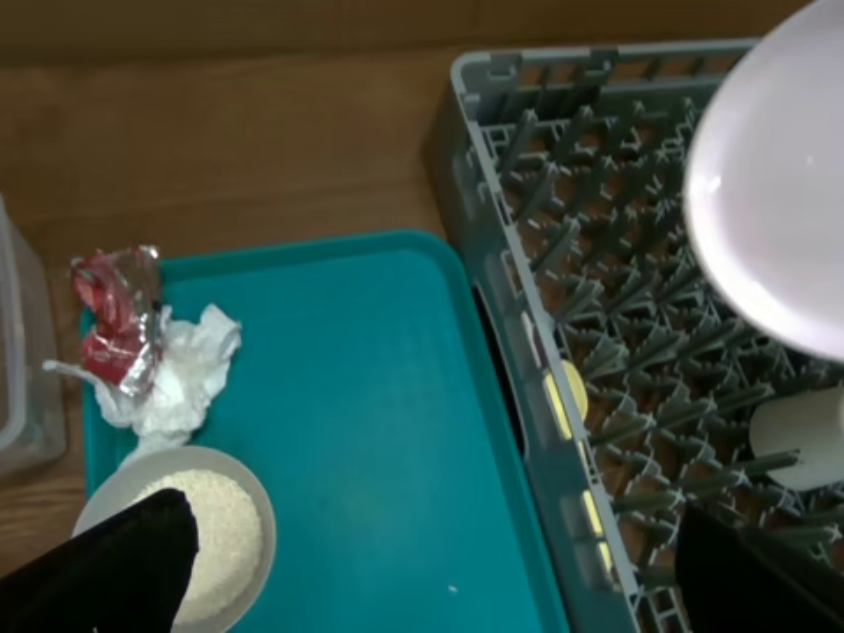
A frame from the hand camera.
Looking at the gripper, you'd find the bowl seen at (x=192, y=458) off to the left in this shot.
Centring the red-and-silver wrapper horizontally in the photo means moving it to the right.
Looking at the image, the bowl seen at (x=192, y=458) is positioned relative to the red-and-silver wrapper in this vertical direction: down.
